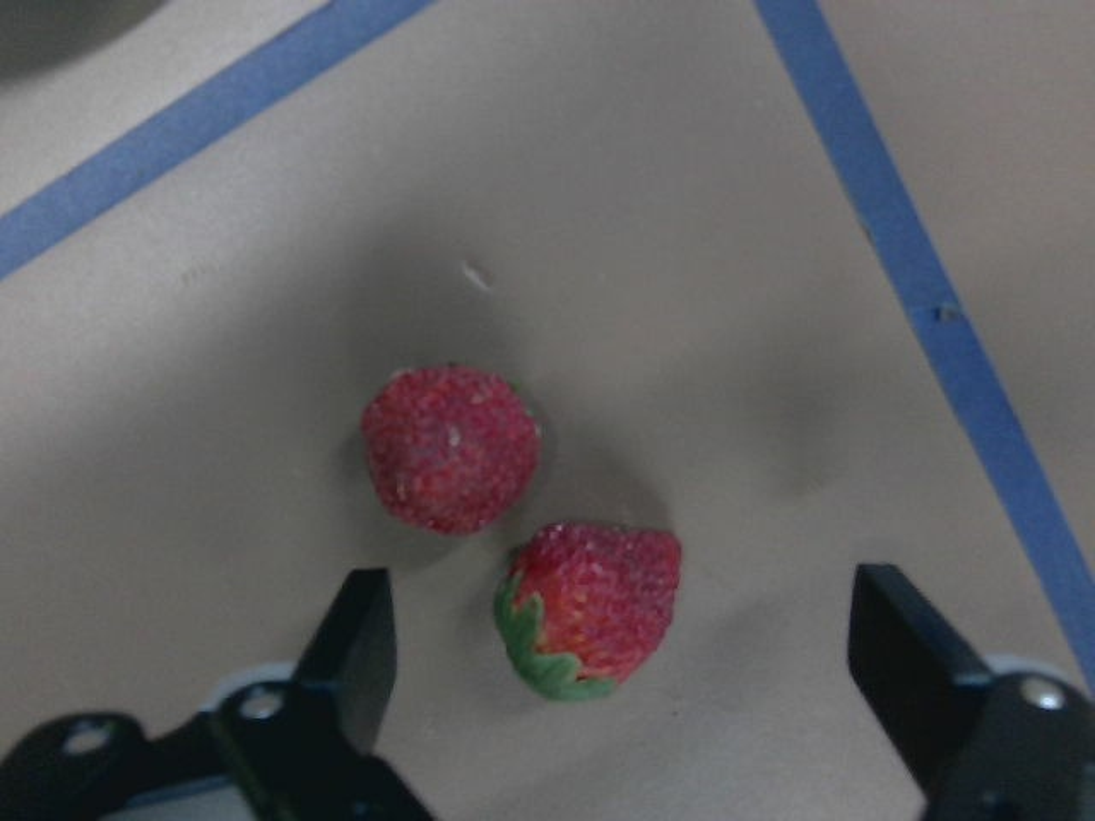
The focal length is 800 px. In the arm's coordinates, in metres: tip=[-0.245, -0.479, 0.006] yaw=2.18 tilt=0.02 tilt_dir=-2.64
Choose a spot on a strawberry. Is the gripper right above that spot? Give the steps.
Strawberry: pixel (584, 599)
Spot straight below the gripper: (619, 601)
Error right in the image ≈ -0.008 m
Error up in the image ≈ 0.009 m
Image right, in the arm's axes = (cos(yaw), sin(yaw)) = (cos(2.18), sin(2.18)) = (-0.572, 0.820)
Image up, in the arm's axes = (-sin(yaw), cos(yaw)) = (-0.820, -0.572)
Move = error right * image right + error up * image up = -0.008 * (-0.572, 0.820) + 0.009 * (-0.820, -0.572) = (-0.003, -0.012) m
Target = tip + move = (-0.245, -0.479) + (-0.003, -0.012) = (-0.248, -0.491) m
Distance to move = sqrt((-0.003)^2 + (-0.012)^2) = 0.012 m
Lined up (within 0.02 m)? 0.012 < 0.02, so yes
